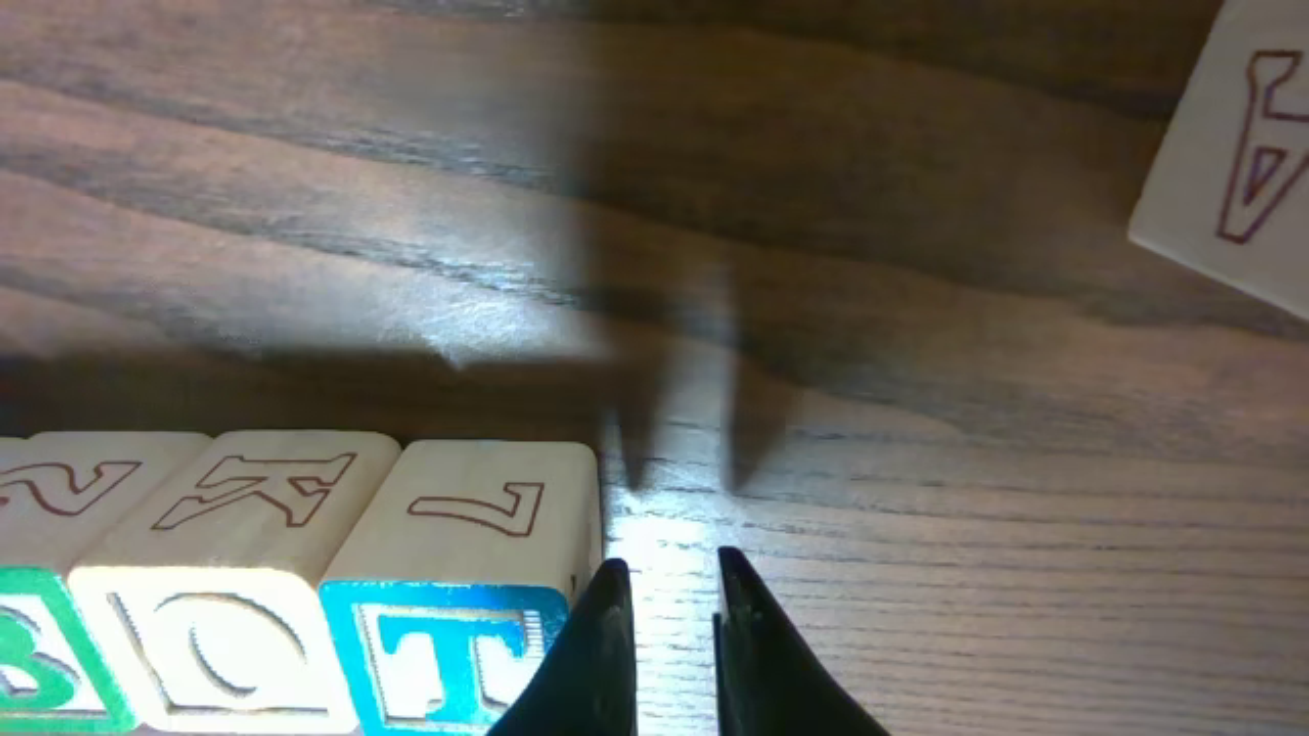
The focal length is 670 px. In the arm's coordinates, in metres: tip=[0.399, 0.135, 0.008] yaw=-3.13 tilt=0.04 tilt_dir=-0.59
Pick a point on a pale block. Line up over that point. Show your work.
Pale block: pixel (197, 579)
Spot straight below the gripper: (651, 533)
Gap right in the image: about -0.055 m
Gap up in the image: about 0.013 m, ignoring height (the point only appears below the landing spot because of the viewpoint)
Image right, in the arm's axes = (cos(yaw), sin(yaw)) = (cos(-3.13), sin(-3.13)) = (-1.000, -0.012)
Image up, in the arm's axes = (-sin(yaw), cos(yaw)) = (0.012, -1.000)
Move = gap right * image right + gap up * image up = -0.055 * (-1.000, -0.012) + 0.013 * (0.012, -1.000) = (0.055, -0.012) m
New position = tip + move = (0.399, 0.135) + (0.055, -0.012) = (0.454, 0.123) m
Length of the move = sqrt(0.055^2 + (-0.012)^2) = 0.056 m
Lined up already (within 0.02 m)? 0.056 >= 0.02, so no
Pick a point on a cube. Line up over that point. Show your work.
Cube: pixel (78, 477)
Spot straight below the gripper: (651, 533)
Gap right in the image: about -0.084 m
Gap up in the image: about 0.016 m
Image right, in the arm's axes = (cos(yaw), sin(yaw)) = (cos(-3.13), sin(-3.13)) = (-1.000, -0.012)
Image up, in the arm's axes = (-sin(yaw), cos(yaw)) = (0.012, -1.000)
Move = gap right * image right + gap up * image up = -0.084 * (-1.000, -0.012) + 0.016 * (0.012, -1.000) = (0.084, -0.015) m
New position = tip + move = (0.399, 0.135) + (0.084, -0.015) = (0.483, 0.120) m
Length of the move = sqrt(0.084^2 + (-0.015)^2) = 0.085 m
Lined up already (within 0.02 m)? 0.085 >= 0.02, so no
